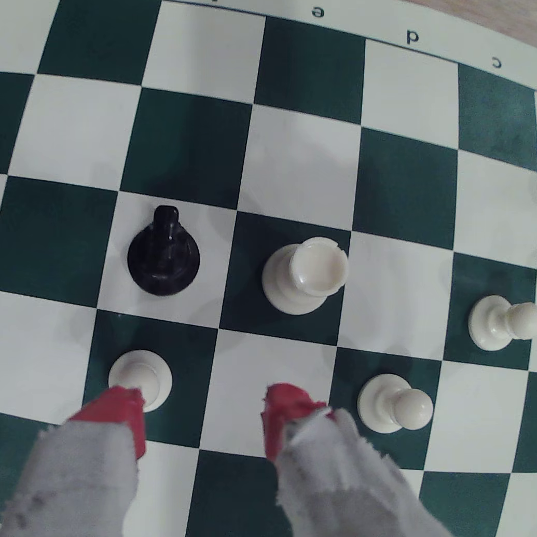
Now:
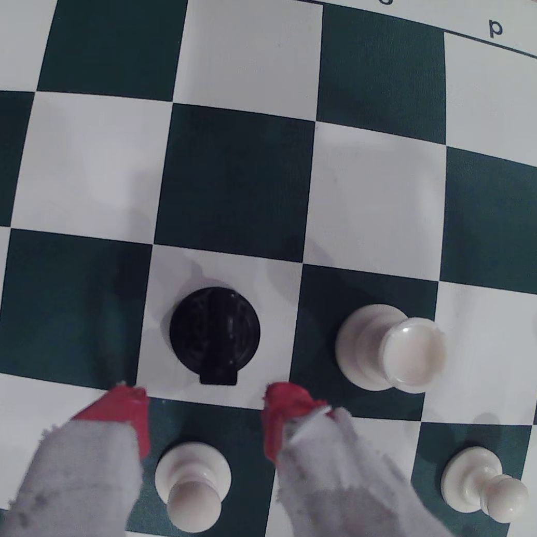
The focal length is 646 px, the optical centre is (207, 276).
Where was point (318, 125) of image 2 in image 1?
[255, 107]
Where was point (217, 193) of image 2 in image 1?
[171, 154]
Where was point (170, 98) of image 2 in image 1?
[140, 83]
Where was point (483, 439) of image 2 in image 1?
[395, 368]
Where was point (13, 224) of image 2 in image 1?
[9, 173]
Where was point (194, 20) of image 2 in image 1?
[163, 25]
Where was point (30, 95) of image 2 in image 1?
[31, 77]
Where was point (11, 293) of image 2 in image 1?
[3, 226]
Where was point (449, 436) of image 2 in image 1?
[363, 362]
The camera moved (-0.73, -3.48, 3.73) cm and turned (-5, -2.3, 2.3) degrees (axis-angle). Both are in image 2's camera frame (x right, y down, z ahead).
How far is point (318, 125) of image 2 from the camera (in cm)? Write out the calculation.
Same point in image 1: (255, 107)
Lens distortion: too large to triangulate
Estimated depth: about 16.0 cm
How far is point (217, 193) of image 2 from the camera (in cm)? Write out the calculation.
Same point in image 1: (171, 154)
Lens distortion: small
With the camera's turn undone = (171, 154) rotated by (5, 2.3, -2.3) degrees = (190, 96)
Shift in y = 96 - 193 = -97 px
Pixels from centre = 96 - 276 = -180 px
Depth = (focal length * move down - pixels from centre * move ahead) / shift = (646 * (-3.48) - (-180) * 3.73) / (-97) = (-2248.08 - (-671.4)) / (-97) = -1576.68 / (-97) = 16.3 cm
